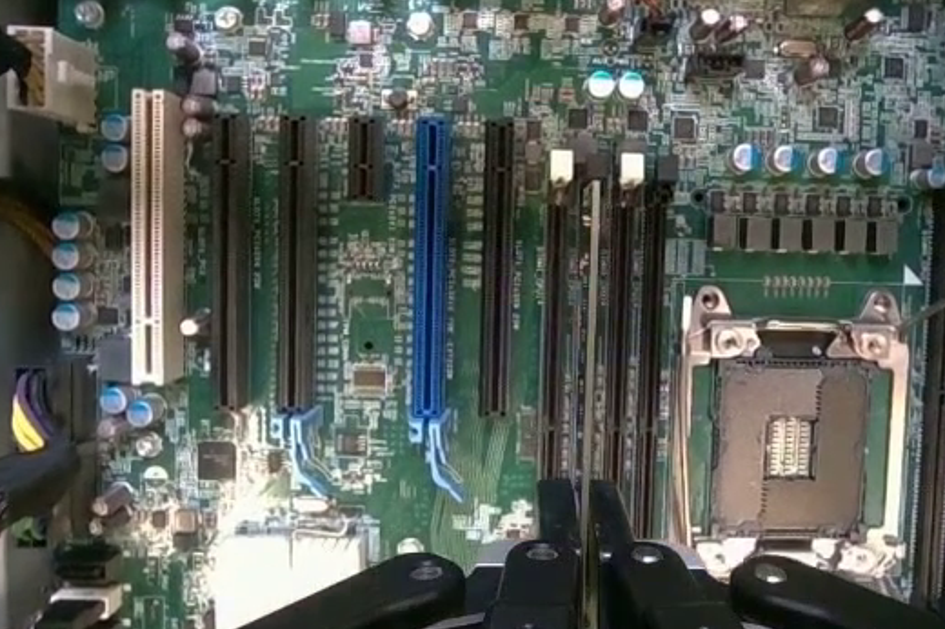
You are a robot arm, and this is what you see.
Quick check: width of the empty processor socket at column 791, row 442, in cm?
4.9 centimetres
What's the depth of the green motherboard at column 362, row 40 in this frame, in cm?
21.9 centimetres
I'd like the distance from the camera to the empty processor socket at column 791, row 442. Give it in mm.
230 millimetres
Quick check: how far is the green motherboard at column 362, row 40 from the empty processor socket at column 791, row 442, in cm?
18.6 centimetres
